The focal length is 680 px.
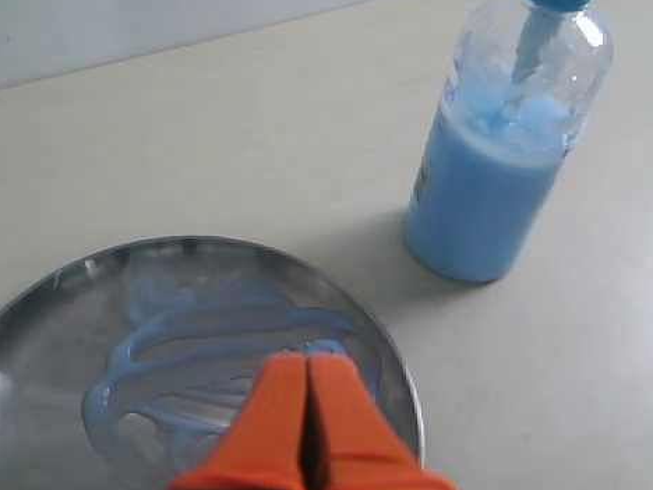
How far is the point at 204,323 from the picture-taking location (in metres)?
0.427

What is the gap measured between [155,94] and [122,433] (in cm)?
31.2

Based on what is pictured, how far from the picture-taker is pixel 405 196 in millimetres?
534

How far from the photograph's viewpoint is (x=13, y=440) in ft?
1.188

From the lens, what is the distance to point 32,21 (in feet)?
1.761

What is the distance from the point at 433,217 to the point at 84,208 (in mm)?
243

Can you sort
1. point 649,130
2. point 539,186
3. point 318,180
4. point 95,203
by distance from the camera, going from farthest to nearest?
point 649,130
point 318,180
point 95,203
point 539,186

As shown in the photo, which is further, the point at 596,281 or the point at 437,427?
the point at 596,281

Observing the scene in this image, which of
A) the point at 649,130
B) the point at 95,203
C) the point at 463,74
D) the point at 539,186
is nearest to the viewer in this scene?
the point at 463,74

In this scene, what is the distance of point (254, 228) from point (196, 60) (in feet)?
0.705

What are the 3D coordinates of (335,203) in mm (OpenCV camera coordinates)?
(7, -32, 519)

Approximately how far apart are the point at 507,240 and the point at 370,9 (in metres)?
0.379

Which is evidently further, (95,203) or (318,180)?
(318,180)

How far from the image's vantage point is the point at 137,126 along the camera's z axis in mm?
550

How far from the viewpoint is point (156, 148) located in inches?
21.05

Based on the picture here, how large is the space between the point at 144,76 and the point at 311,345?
0.310 metres

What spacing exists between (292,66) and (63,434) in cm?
39.4

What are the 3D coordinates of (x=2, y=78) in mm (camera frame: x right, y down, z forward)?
(-266, -136, 556)

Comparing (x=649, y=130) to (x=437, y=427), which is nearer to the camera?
(x=437, y=427)

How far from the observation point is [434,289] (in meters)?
0.474

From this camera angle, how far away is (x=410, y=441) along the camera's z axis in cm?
39.1

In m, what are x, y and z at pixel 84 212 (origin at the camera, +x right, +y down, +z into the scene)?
(-0.170, -0.023, 0.480)

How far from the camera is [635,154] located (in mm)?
608
